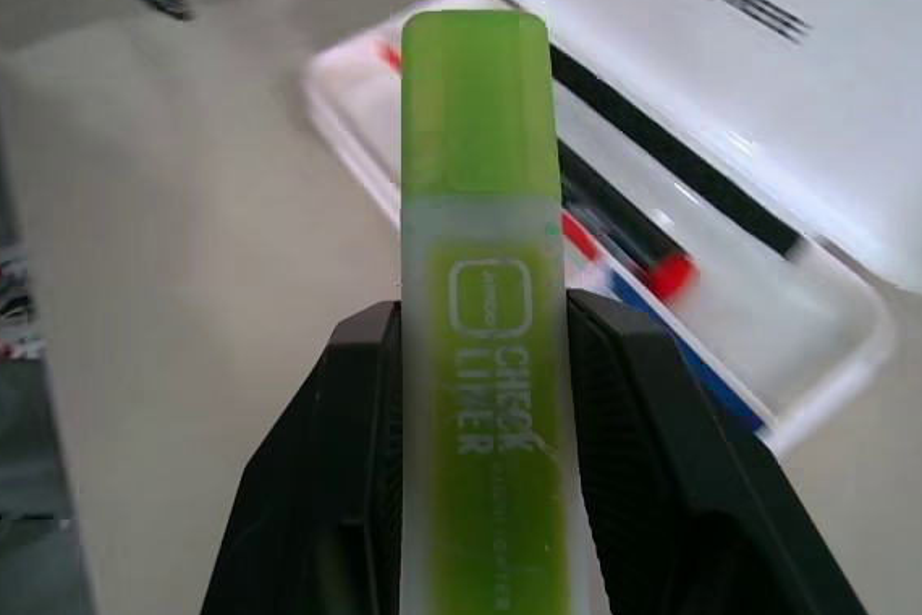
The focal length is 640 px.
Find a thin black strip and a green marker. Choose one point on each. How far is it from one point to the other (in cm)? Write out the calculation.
Thin black strip: at (709, 183), depth ≈ 22.8 cm
Green marker: at (494, 515), depth ≈ 8.3 cm
Offset across the image ≈ 10.9 cm
Depth offset = 22.8 − 8.3 = 14.5 cm
Total distance = √(offset across the image² + depth offset²) = √(10.9² + 14.5²) = 18.1 cm
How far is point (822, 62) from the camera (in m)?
0.19
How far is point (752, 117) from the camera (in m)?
0.21
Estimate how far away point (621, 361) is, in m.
0.07
